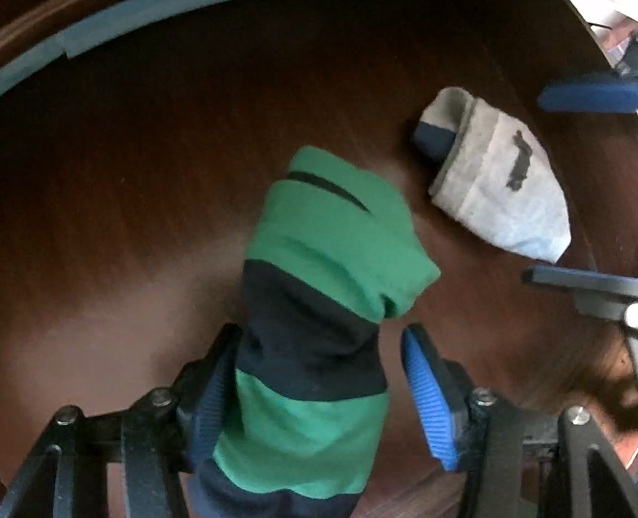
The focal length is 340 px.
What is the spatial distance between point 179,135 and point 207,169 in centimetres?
1.8

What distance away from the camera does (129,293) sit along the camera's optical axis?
0.341 ft

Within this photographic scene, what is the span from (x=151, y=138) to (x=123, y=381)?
3.49 inches

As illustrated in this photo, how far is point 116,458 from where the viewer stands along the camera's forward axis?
5.7cm

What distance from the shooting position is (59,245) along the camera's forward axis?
97 mm

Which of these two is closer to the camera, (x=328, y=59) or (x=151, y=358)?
(x=151, y=358)

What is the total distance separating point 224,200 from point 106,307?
0.058 m

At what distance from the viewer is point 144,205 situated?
10.6 cm

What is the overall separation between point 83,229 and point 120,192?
0.020m

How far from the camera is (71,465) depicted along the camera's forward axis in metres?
0.045

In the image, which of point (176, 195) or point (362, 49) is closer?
point (176, 195)

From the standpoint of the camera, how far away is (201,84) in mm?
113

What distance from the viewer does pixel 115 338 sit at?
101mm

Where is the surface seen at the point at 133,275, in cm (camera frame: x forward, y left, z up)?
(10.5, 6.4, -0.6)

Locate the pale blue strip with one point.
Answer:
(167, 2)

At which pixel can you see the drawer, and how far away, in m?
(112, 200), 0.103 m

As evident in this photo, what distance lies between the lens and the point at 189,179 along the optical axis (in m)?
0.111

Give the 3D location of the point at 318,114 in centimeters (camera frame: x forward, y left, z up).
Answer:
(12.3, 0.0, 5.6)
